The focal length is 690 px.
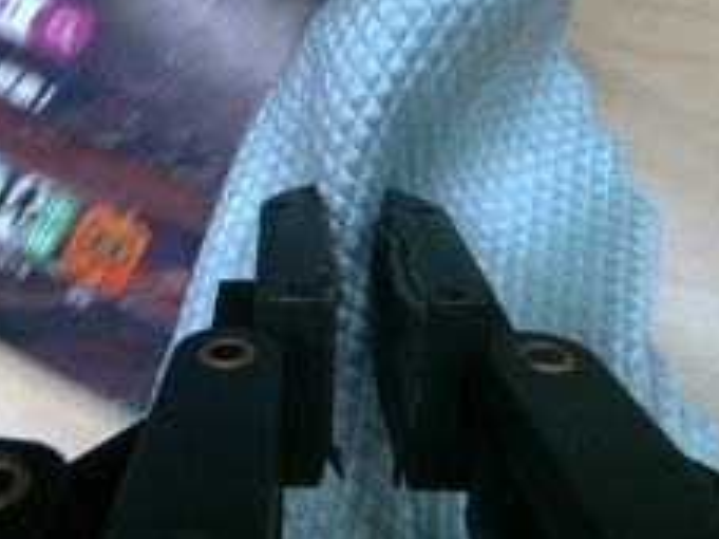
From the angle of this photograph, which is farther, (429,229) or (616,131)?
(616,131)

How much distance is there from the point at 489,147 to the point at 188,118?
59mm

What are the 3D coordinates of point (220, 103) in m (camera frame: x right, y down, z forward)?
(-0.027, -0.032, 0.129)

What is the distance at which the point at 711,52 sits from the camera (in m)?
0.136

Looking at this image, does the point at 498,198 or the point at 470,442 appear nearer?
the point at 470,442

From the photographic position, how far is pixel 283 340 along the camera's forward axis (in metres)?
0.071

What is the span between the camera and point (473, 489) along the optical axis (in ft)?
0.246

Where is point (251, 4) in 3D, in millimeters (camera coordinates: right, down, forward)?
(-22, -53, 133)

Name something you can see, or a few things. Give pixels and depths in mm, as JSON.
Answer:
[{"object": "quilted cloth", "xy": [476, 49], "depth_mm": 88}]

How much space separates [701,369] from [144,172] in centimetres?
10.4

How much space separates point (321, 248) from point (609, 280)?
4.5cm

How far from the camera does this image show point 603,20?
0.136 metres

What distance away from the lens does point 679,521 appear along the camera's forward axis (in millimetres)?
51

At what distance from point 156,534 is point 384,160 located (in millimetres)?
57

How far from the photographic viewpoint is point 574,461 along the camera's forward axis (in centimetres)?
5.5

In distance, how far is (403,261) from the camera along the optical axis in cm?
7.9

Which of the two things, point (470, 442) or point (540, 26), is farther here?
point (540, 26)

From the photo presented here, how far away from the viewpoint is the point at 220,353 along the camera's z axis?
0.067 m
